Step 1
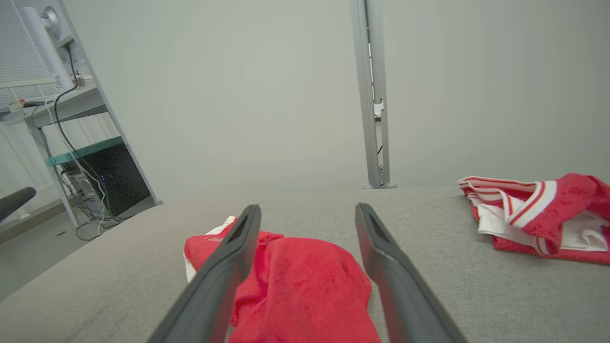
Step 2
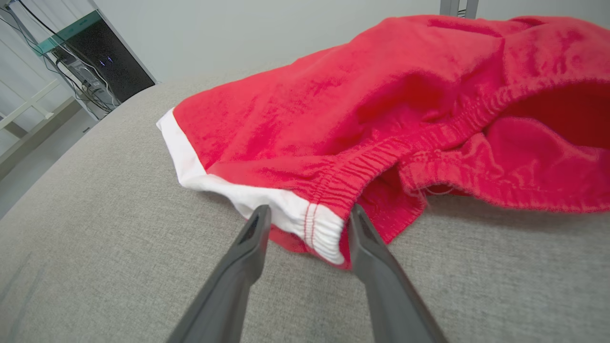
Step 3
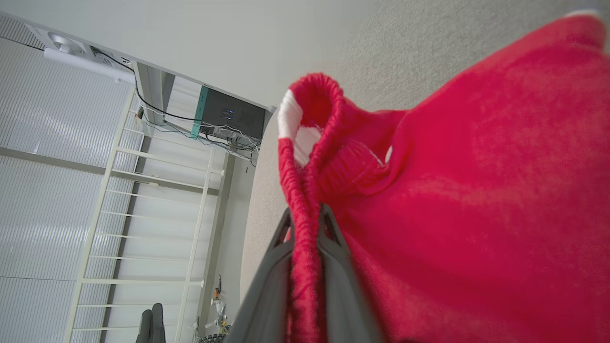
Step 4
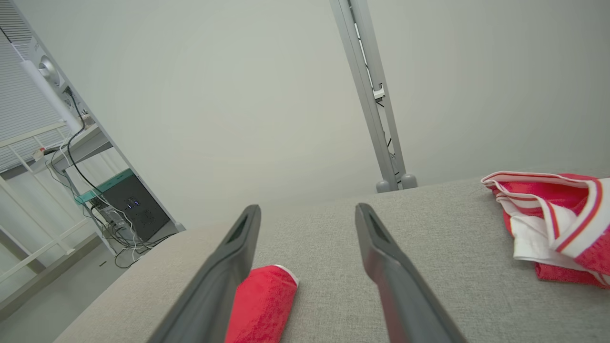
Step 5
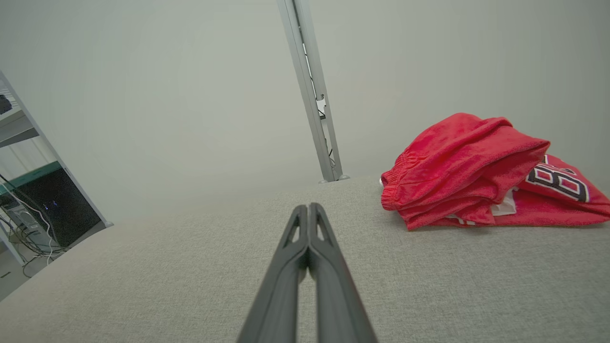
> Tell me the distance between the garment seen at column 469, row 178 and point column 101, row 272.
54.3 cm
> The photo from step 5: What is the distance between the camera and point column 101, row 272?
37.8 cm
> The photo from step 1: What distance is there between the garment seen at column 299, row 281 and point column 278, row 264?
2.4 cm
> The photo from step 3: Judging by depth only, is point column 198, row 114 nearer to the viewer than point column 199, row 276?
Yes
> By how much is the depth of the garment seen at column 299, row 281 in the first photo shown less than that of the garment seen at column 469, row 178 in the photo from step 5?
4.4 cm
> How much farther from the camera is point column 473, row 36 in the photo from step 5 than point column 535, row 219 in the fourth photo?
34.9 cm
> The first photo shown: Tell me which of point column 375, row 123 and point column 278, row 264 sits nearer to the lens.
Point column 278, row 264
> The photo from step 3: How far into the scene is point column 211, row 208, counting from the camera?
230.6 cm
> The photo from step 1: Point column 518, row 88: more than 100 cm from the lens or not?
No
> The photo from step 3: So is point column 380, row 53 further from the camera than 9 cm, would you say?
Yes
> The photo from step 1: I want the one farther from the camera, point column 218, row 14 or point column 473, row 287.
Point column 218, row 14
